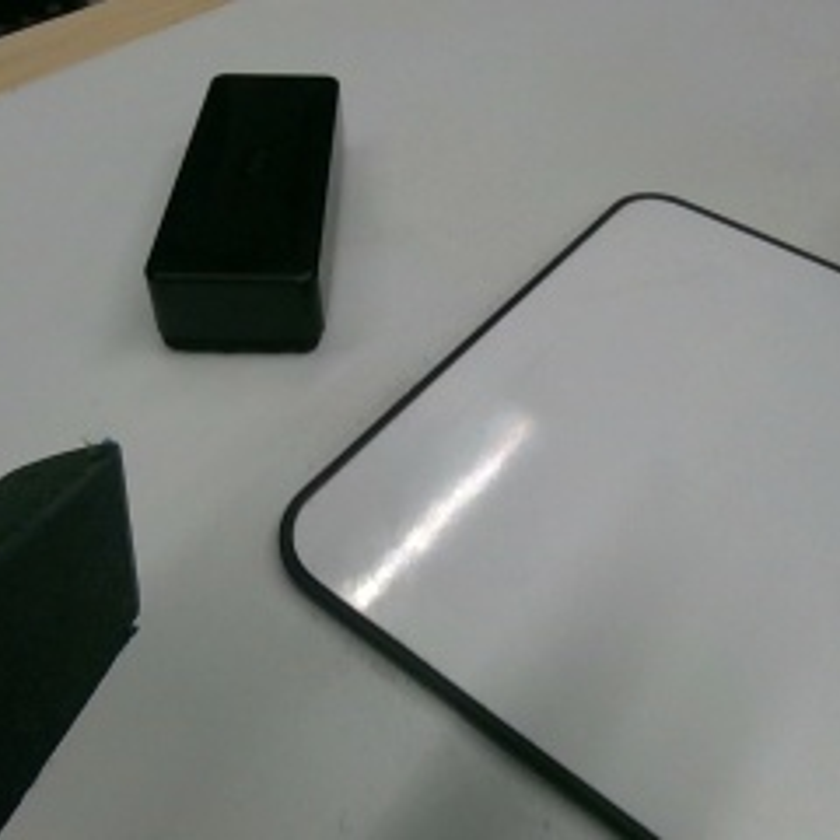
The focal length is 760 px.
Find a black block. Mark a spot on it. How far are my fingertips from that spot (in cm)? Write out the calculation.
Where the fingertips would meet: at (499, 470), depth: about 11.4 cm
Black block: at (243, 208), depth: about 23.5 cm
Ahead = object depth - fingertip depth = 23.5 - 11.4 = 12.1 cm
Right of the fingertips: about -6.9 cm
Down from the fingertips: about -7.3 cm
Straight-line distance = sqrt(ahead^2 + right^2 + down^2) = sqrt(12.1^2 + (-6.9)^2 + (-7.3)^2) = 15.7 cm
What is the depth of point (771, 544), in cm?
19.3
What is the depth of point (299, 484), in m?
0.203
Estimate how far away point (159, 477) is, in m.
0.204
